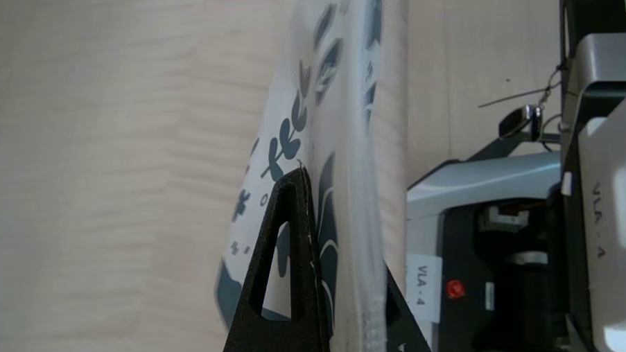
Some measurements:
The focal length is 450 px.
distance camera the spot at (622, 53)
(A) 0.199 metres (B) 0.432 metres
B
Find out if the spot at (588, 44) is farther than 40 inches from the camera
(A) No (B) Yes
A
